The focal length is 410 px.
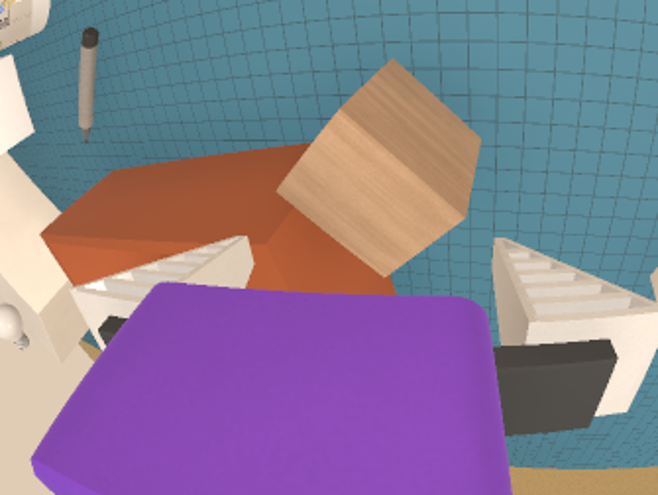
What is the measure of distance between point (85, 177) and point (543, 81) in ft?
1.075

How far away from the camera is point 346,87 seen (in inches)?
6.49

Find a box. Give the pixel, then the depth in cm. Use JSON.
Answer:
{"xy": [16, 250], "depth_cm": 31.8}

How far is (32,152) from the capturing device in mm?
322

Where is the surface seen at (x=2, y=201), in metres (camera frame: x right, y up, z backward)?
(-0.331, 0.029, -0.329)

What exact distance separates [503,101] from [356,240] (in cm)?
7.8

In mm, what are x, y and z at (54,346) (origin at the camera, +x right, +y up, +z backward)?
(-296, -111, -372)

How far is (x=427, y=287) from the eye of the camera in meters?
0.224

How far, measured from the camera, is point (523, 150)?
0.495 ft

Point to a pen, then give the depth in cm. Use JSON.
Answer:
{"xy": [87, 79], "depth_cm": 21.7}

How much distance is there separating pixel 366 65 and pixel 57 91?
0.799ft

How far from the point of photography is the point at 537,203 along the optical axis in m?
0.164

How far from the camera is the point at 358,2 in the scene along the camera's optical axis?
13.9cm

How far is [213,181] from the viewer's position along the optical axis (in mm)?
189

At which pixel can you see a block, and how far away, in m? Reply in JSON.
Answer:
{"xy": [387, 171], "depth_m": 0.119}

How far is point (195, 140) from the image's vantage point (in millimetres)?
221

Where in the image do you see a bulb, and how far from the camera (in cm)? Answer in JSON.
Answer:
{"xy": [10, 325], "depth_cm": 33.7}
